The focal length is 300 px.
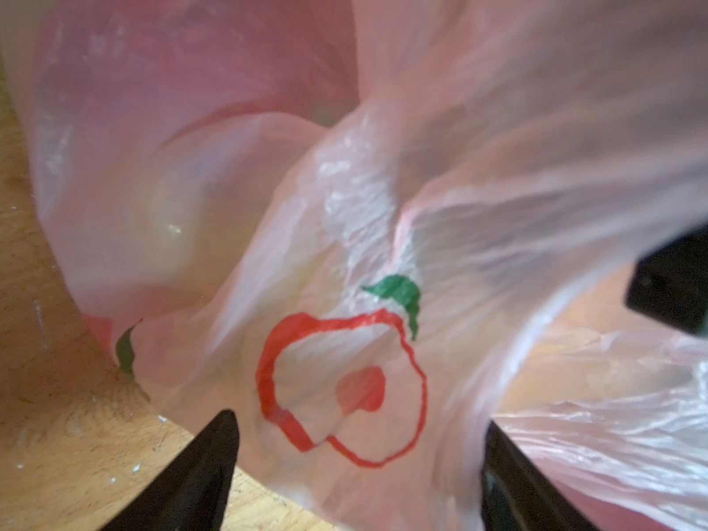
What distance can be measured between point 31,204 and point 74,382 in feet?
0.251

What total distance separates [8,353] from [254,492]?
12.8 centimetres

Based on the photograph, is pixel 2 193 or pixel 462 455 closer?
pixel 462 455

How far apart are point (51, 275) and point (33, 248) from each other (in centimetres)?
1.3

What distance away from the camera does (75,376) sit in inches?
5.32

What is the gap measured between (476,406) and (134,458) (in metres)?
0.158

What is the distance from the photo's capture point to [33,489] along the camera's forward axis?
0.431 ft

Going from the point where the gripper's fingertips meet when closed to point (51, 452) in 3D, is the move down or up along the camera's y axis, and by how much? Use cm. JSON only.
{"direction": "down", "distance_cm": 3.0}

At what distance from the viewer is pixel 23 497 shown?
13.0 cm

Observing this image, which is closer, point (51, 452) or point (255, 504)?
point (51, 452)

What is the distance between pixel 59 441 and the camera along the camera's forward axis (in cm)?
13.4

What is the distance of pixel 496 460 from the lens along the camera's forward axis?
0.079m

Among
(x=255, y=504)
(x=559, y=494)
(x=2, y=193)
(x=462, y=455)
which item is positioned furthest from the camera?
(x=255, y=504)

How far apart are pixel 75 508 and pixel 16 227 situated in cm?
12.1

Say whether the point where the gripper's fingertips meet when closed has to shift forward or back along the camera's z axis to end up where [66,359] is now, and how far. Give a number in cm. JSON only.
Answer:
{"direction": "forward", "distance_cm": 3.8}

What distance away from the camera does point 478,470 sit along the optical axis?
86 mm

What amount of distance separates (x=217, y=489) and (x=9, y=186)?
0.148 metres

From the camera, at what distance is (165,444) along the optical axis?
0.148 meters

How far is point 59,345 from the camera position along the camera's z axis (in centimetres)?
13.3

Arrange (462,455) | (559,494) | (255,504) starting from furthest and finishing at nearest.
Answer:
(255,504), (462,455), (559,494)

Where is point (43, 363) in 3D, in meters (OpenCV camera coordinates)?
(-0.138, 0.040, 0.131)

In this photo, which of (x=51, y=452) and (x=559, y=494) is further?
(x=51, y=452)

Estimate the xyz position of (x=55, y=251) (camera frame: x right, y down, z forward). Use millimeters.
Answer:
(-134, -6, 131)

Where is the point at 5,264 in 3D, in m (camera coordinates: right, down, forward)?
(-0.150, 0.000, 0.126)

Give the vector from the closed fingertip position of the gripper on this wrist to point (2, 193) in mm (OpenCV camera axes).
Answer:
(-149, -77, 29)

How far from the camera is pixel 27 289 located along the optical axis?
0.421 ft

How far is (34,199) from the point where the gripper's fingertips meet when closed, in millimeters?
160
